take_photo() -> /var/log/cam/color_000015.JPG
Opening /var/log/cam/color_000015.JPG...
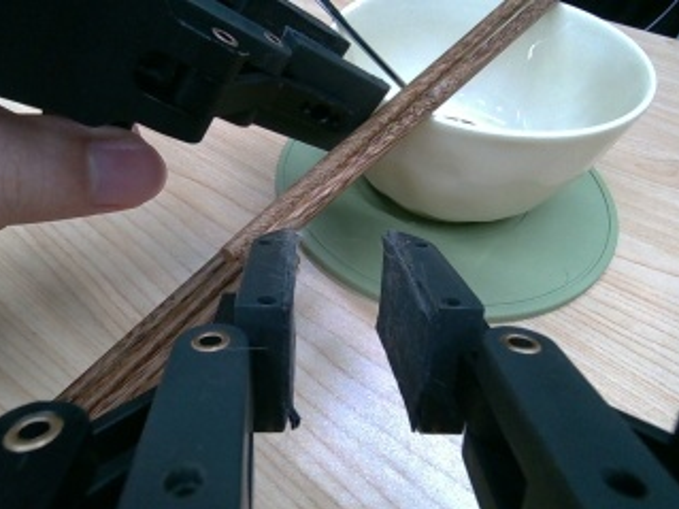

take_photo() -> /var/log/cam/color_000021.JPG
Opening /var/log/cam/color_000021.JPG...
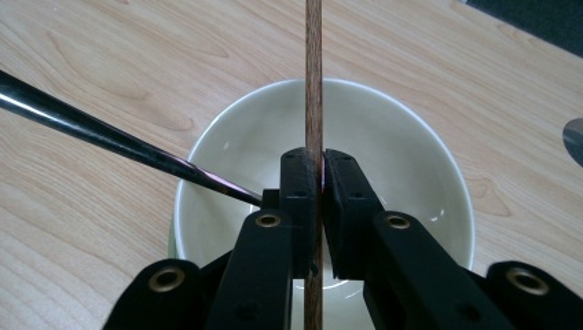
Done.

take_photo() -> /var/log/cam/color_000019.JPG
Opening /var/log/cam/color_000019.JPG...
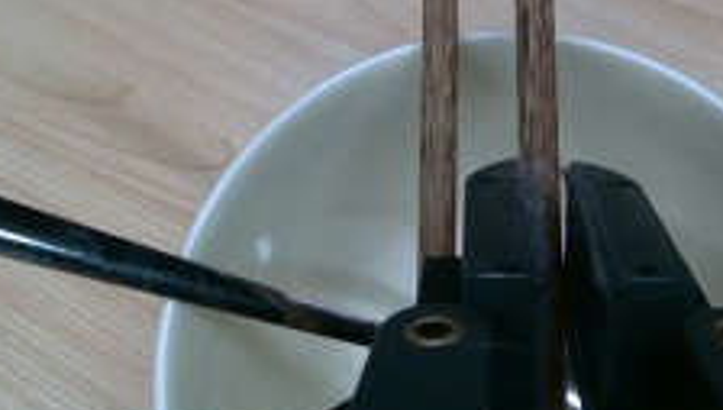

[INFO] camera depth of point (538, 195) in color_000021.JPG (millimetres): 209
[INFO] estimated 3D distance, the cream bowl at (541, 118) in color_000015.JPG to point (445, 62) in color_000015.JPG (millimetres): 102
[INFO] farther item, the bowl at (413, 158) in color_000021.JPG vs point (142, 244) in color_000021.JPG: point (142, 244) in color_000021.JPG
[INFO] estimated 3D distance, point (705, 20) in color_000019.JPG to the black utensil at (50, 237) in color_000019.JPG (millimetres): 197
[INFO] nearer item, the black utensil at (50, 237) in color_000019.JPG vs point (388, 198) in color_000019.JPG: black utensil at (50, 237) in color_000019.JPG
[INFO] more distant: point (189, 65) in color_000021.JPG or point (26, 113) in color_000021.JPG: point (189, 65) in color_000021.JPG
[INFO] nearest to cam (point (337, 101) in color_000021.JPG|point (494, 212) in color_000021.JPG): point (337, 101) in color_000021.JPG
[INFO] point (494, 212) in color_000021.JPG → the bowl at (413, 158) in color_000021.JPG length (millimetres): 100
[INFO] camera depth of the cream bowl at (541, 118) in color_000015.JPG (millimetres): 229
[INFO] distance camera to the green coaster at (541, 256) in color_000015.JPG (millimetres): 205
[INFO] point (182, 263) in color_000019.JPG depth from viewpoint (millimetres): 127
